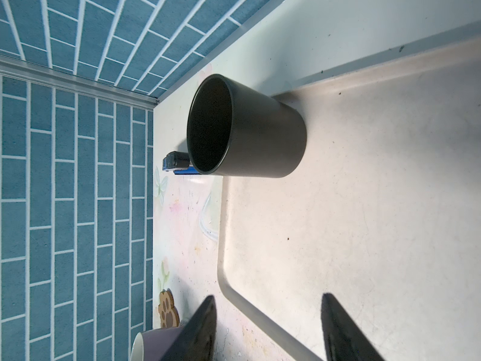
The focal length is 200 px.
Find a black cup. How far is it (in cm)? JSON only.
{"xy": [246, 132], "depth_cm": 16.3}
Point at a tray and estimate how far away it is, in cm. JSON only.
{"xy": [405, 222], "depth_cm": 15.8}
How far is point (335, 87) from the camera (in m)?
0.20
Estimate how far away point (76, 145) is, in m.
0.54
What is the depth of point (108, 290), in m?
0.59
